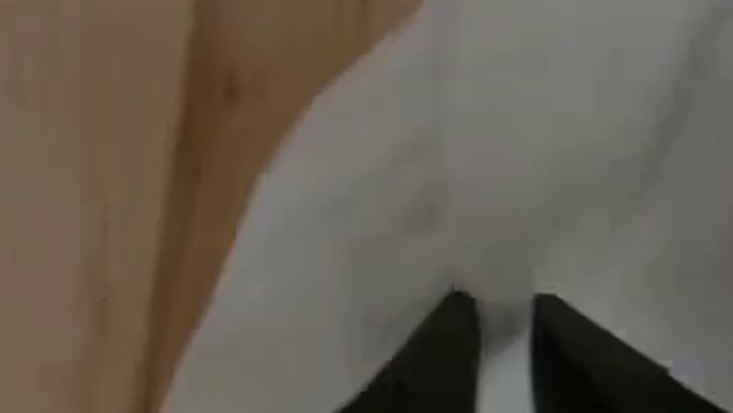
distance from camera to the spot at pixel x=657, y=400 (m)?
0.064m

Find out if the spot at pixel x=461, y=326 is farther than 0.2m from the camera
No

Depth estimate for the spot at pixel x=464, y=361, please. Report lengths in m.
0.078m

the camera and the spot at pixel x=620, y=396 less than 0.03m apart?
No

how far between the spot at pixel x=620, y=396 and the spot at pixel x=464, y=361
Report lengths in m.
0.020m

